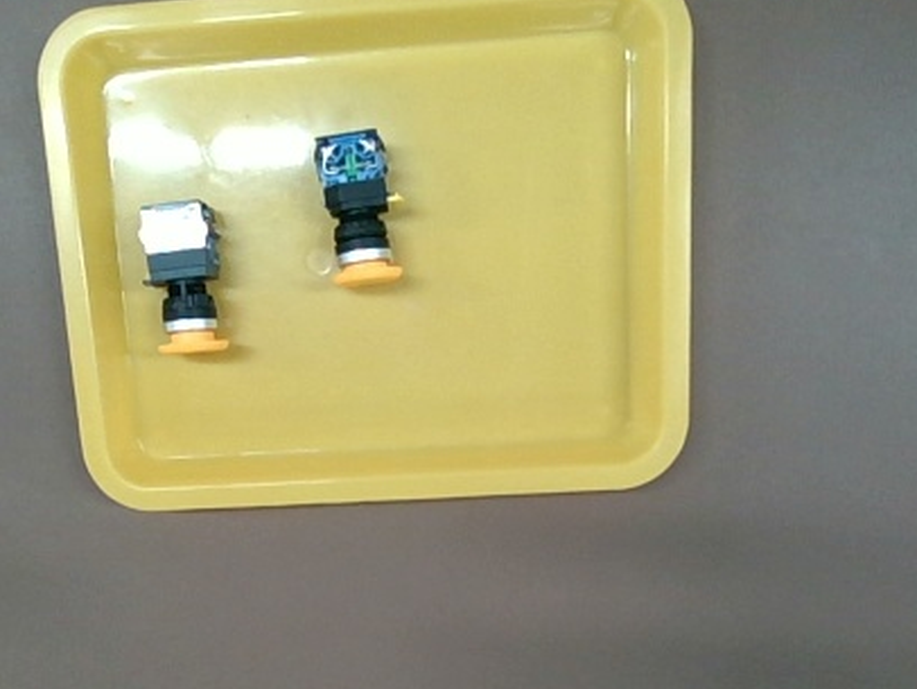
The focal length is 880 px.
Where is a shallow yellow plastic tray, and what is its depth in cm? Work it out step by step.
Position in the image: (522, 369)
Opposite edges: (62, 268), (688, 220)
Span in the image = sqrt((688 - 62)**2 + (268 - 220)**2) = 628 px
Real span ~ 33.5 cm
Depth = focal length * real span / span in the image = 880 * 33.5 / 628 = 46.9 cm
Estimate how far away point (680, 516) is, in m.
0.51
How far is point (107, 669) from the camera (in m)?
0.55
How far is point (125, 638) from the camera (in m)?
0.54
